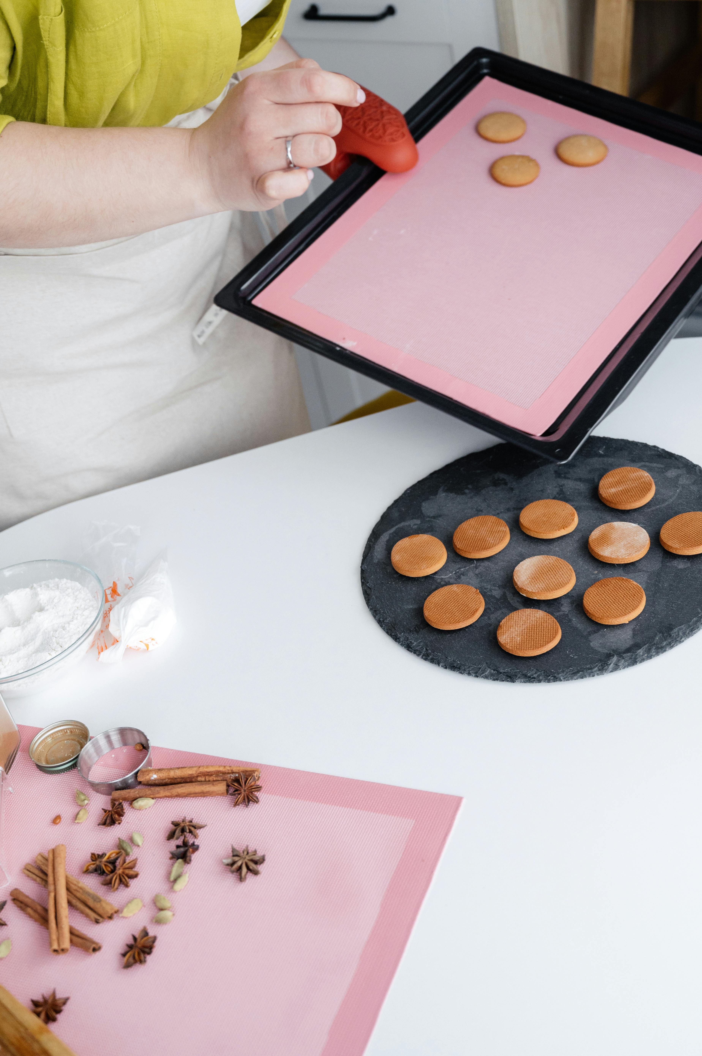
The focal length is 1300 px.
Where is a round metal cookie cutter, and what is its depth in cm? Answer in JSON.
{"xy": [109, 746], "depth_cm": 95.4}
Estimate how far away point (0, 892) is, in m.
0.89
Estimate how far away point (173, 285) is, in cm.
124.1
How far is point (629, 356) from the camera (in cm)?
99.7
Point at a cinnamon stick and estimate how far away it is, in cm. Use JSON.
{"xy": [191, 774], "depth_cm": 91.3}
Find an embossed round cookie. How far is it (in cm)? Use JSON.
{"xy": [613, 600], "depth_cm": 92.8}
